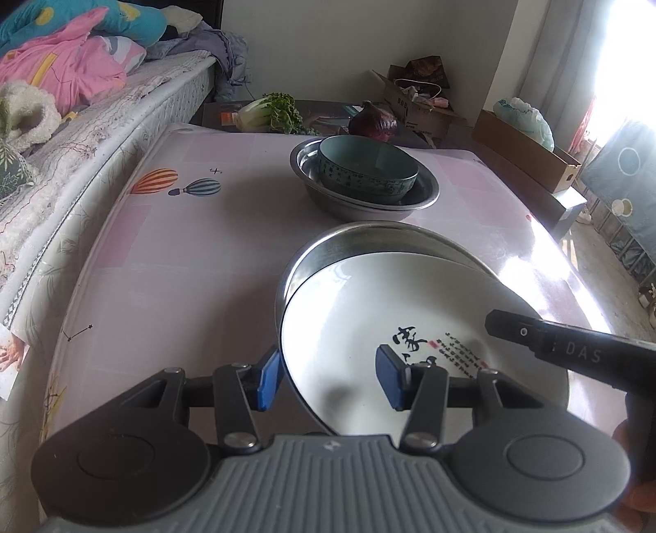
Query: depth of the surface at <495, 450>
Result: 5.1 centimeters.
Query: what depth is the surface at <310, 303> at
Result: 18.1 centimeters.
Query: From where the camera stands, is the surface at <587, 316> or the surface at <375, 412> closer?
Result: The surface at <375, 412>.
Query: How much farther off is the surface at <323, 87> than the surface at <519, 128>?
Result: 73.9 centimeters.
